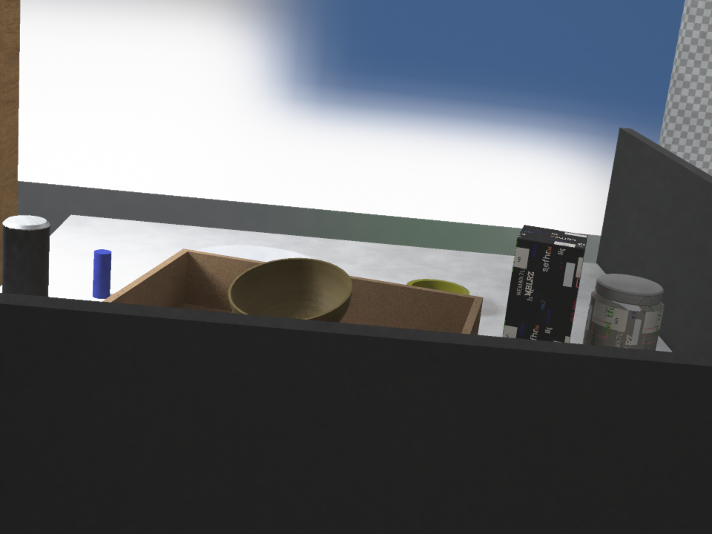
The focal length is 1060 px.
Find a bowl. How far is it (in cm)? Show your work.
Pixel: (293, 290)
Edge pixels: (232, 282), (351, 292)
Apparent span = √((351 − 232)² + (292 − 282)²) = 119 px
Physical span ≈ 14.3 cm
Distance from the camera = focal length × physical span / apparent span = 1060 × 14.3 / 119 = 127.4 cm
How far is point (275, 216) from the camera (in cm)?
551.9
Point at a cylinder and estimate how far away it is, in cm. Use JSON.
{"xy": [101, 274], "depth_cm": 139.9}
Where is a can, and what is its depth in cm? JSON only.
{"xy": [26, 255], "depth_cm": 123.0}
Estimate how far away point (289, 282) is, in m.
1.316
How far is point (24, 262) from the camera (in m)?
1.232
